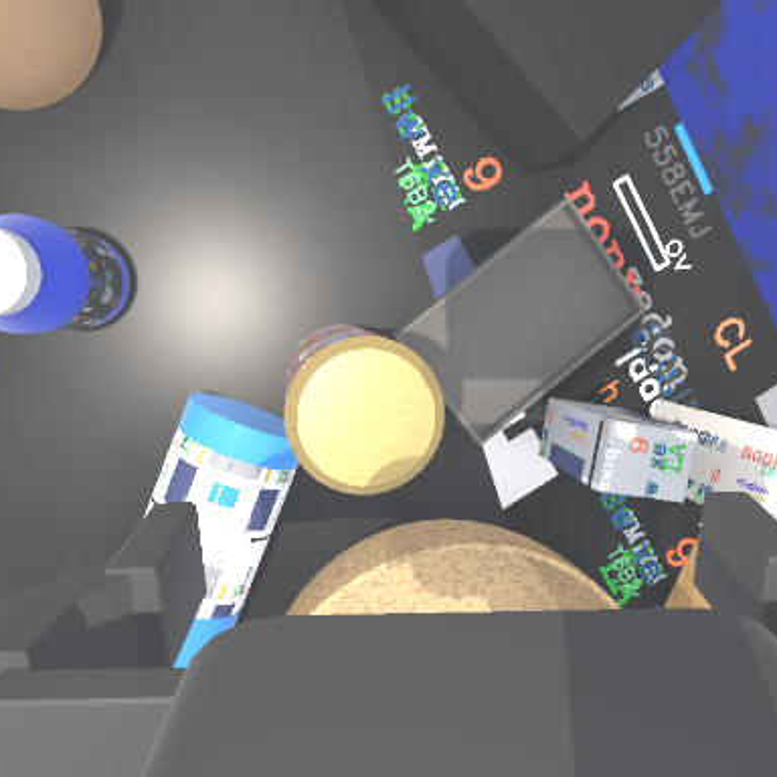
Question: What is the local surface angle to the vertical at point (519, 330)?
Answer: about 90 degrees

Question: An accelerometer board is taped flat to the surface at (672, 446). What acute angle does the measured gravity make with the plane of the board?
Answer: about 90 degrees

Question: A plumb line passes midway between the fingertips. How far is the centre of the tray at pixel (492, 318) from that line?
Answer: about 9.6 cm

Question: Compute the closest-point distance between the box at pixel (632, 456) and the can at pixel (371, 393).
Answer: about 8.9 cm

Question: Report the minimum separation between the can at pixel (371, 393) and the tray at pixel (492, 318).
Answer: about 0.8 cm

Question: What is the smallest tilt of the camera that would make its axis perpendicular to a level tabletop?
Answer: about 11 degrees

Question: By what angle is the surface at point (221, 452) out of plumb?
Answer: about 78 degrees

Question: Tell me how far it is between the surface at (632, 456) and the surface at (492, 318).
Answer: about 10.3 cm

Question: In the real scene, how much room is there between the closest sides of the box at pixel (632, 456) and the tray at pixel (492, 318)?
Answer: about 0.7 cm

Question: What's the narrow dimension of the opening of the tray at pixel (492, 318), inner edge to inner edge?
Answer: about 6.9 cm

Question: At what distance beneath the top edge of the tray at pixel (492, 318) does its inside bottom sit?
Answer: about 1.0 cm

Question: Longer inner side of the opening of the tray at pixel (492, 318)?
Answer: about 11.0 cm

